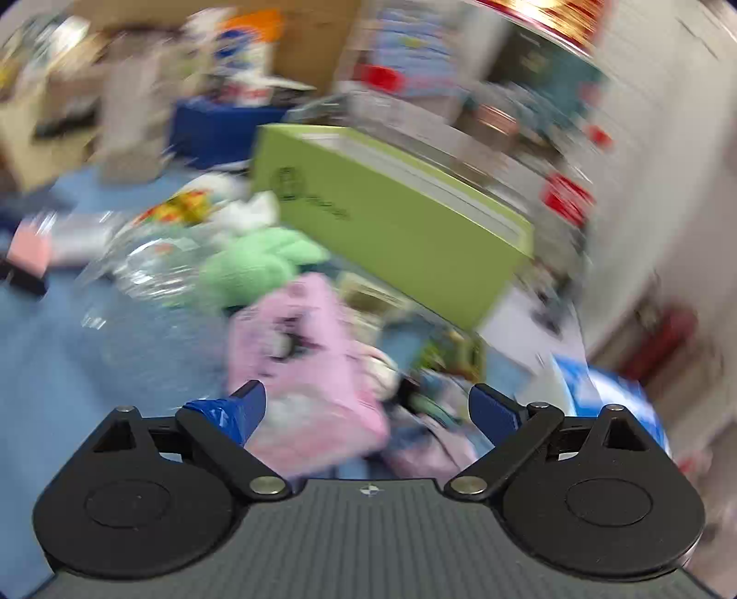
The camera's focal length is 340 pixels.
Input: distance from the green box at [391, 221] to the green cloth at [258, 267]?
1. 4.8 in
2. 3.3 in
3. 1.6 in
4. 2.3 in
Output: 1.
Input: How far from the camera would you say the spot at [309, 447] is?
1. 3.2 in
2. 4.8 in
Output: 2.
Input: How far apart, point to point, are the spot at [230, 113] and the spot at [191, 150]?
1. 2.8 in
2. 9.8 in
3. 1.5 in
4. 5.3 in
Output: 1.
Input: what is distance of the green box at [391, 221] to the camera
1. 3.0 in
2. 11.3 in
3. 5.8 in
Output: 2.
Input: Find the distance between the green cloth at [258, 267] and the camera.
1. 12.8 in
2. 27.3 in
3. 18.7 in
4. 8.8 in
Output: 4.
Input: Let me know the depth of the spot at [131, 137].
1. 11.3 in
2. 6.3 in
3. 20.2 in
Output: 1.
Input: depth of the spot at [103, 161]
1. 24.1 in
2. 8.0 in
3. 16.7 in
4. 11.6 in
Output: 4.
